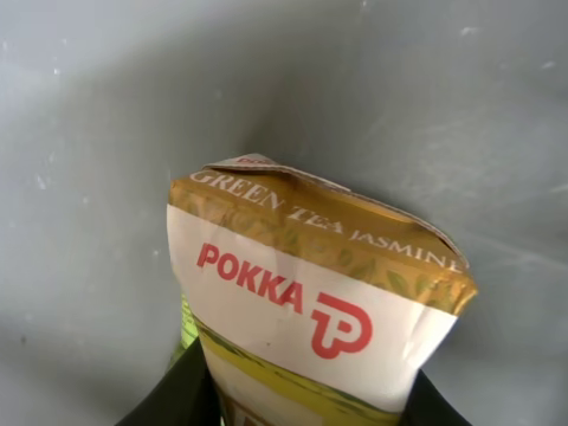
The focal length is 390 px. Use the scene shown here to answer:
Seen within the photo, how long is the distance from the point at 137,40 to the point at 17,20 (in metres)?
0.04

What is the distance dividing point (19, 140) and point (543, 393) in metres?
0.18

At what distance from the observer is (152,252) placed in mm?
124

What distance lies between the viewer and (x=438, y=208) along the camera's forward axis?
10.7 cm

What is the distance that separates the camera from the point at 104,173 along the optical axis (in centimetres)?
12.3

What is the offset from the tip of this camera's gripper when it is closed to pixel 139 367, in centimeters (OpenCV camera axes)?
(-4.9, 1.8, 3.5)

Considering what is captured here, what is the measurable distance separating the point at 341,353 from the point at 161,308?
81 mm

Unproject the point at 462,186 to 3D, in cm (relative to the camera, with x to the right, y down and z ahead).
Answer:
(4.9, -0.7, 10.5)

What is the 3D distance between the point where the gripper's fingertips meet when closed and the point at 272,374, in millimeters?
31

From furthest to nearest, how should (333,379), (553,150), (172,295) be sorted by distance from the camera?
1. (172,295)
2. (553,150)
3. (333,379)

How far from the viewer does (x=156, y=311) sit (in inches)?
4.97

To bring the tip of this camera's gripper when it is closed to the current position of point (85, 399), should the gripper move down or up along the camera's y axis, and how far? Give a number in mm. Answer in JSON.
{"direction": "down", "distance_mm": 32}

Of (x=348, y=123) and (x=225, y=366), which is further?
(x=348, y=123)

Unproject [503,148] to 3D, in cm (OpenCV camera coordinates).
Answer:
(5.9, -1.7, 10.2)

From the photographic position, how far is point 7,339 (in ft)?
0.46

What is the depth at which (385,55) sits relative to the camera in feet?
0.34

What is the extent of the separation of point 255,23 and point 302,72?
2.0 cm

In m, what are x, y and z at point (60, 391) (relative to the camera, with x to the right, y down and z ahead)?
(-0.081, 0.064, 0.138)

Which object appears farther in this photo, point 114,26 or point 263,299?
point 114,26

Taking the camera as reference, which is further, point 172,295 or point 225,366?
point 172,295

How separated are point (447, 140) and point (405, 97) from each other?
16 mm

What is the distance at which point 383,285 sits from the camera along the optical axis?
0.06 meters

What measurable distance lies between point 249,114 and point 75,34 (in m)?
0.06

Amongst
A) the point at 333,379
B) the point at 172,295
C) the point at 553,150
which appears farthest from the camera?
the point at 172,295

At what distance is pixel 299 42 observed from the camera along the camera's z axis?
10.8 cm

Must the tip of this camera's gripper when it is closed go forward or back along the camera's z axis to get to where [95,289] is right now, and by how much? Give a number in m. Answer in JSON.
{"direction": "forward", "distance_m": 0.034}

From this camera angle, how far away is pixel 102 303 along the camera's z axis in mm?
130
